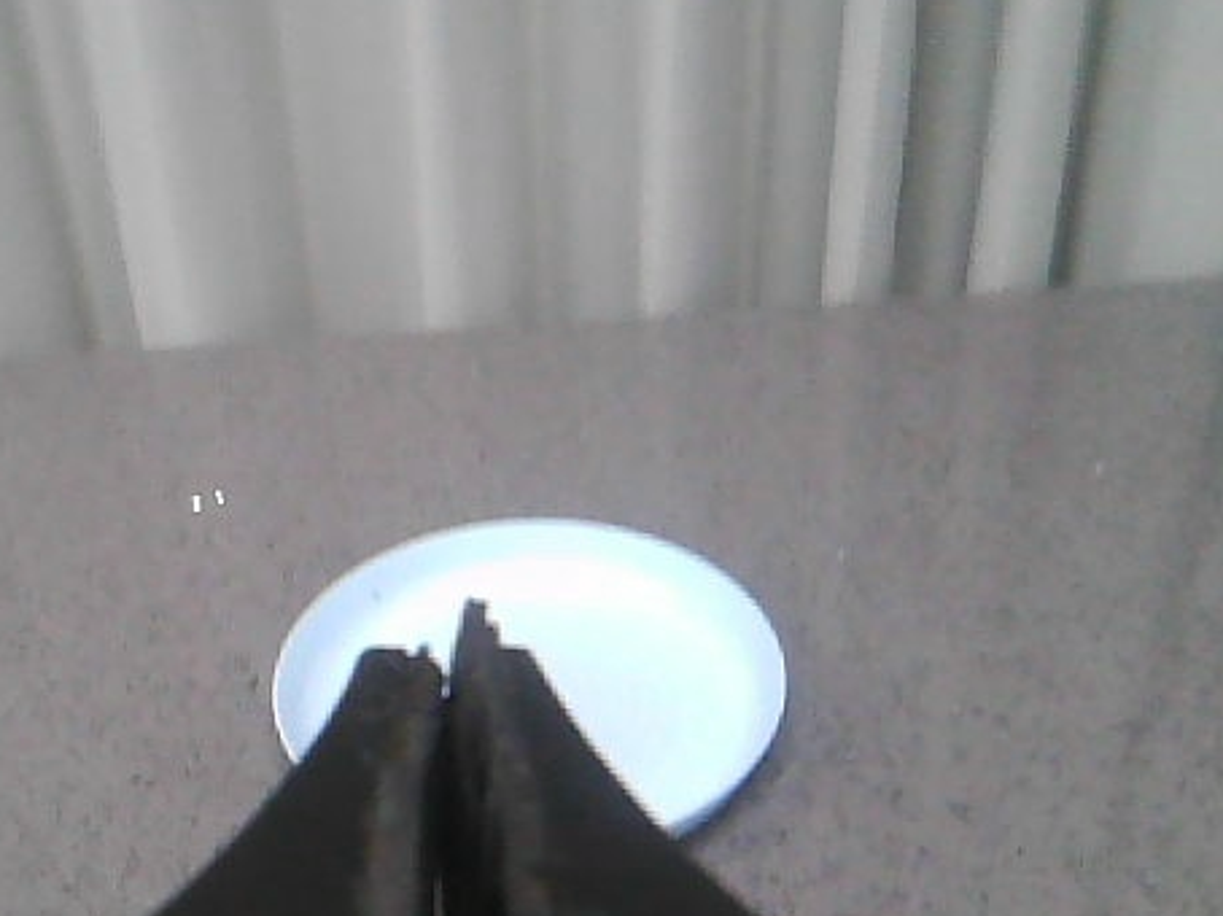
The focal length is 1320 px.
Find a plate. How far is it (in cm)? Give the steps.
Position in the image: (723, 661)
Edges: (304, 614), (785, 706)
Span in pixels = sqrt((785 - 304)**2 + (706 - 614)**2) = 490 px
True span ~ 18.7 cm
Depth = focal length * true span / span in pixels = 1320 * 18.7 / 490 = 50.4 cm
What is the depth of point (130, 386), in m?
0.754
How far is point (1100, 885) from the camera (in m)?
0.403
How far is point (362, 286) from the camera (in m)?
0.782
